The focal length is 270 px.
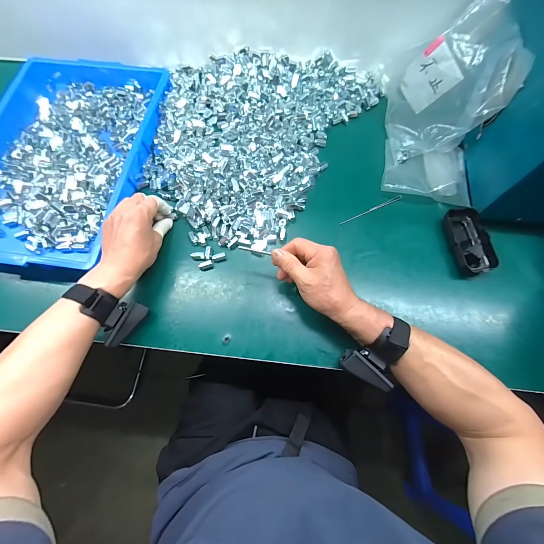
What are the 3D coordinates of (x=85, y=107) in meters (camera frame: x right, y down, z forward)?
(-0.359, -0.316, 0.545)

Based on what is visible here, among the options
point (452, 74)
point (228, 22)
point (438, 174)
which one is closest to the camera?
point (452, 74)

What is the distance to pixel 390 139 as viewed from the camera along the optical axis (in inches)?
20.18

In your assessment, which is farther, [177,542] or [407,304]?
[407,304]

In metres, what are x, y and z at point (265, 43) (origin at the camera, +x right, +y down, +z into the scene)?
(-0.009, -0.435, 0.529)

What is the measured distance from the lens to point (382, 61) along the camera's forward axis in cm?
51.8

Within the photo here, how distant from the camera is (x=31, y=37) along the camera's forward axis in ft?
1.89

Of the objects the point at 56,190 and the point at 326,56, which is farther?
the point at 326,56

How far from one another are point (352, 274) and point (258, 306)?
160 millimetres

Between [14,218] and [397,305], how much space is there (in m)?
0.65

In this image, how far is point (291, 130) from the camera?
1.669 ft

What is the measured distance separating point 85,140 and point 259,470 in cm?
64.2

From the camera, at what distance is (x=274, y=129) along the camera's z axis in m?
0.50

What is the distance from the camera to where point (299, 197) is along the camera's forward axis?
467 mm

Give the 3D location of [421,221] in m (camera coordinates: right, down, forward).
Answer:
(0.255, -0.085, 0.446)

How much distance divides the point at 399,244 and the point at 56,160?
61.5 centimetres

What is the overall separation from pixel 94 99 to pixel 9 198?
0.813ft

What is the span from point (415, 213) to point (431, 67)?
0.22 meters

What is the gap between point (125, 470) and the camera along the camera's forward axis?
995 mm

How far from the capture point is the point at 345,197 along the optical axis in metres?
0.48

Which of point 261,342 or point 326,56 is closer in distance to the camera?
point 261,342

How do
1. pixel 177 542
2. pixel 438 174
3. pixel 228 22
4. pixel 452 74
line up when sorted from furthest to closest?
1. pixel 228 22
2. pixel 438 174
3. pixel 452 74
4. pixel 177 542

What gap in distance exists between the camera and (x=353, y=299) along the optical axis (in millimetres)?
341
